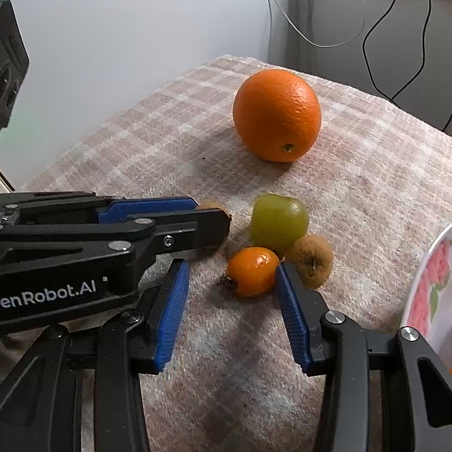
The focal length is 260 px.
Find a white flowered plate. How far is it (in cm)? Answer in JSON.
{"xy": [442, 297], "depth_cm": 9.2}
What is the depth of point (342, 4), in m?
0.37
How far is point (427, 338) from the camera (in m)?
0.08
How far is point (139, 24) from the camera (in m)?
0.25
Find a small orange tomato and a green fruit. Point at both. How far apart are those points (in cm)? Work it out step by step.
Small orange tomato: at (249, 273), depth ≈ 12.0 cm
Green fruit: at (280, 219), depth ≈ 13.3 cm
Difference across the image ≈ 3.0 cm
Depth difference = 13.3 - 12.0 = 1.3 cm
Distance = √(difference across the image² + depth difference²) = √(3.0² + 1.3²) = 3.3 cm
